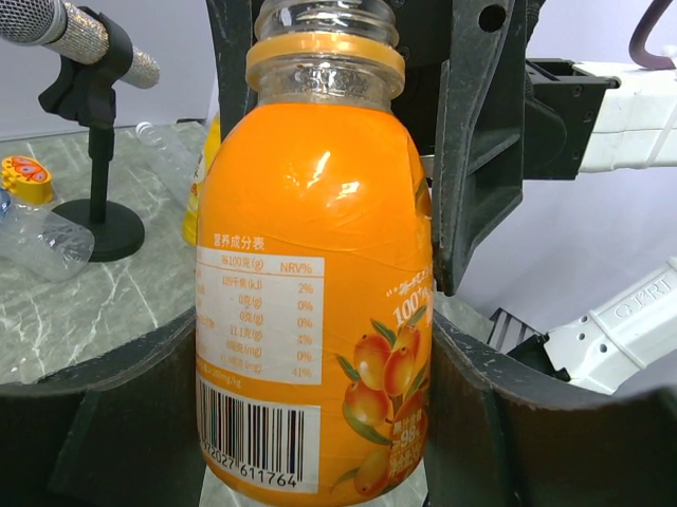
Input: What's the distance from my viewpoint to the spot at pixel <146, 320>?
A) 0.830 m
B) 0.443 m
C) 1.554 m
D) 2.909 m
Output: B)
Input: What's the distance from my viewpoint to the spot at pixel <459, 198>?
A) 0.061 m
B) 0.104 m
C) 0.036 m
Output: B)
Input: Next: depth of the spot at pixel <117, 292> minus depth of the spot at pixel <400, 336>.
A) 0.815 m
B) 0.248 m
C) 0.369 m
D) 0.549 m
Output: C)
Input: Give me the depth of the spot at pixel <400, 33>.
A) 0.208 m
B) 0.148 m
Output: B)
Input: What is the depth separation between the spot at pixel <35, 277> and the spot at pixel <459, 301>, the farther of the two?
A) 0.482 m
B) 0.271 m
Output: B)
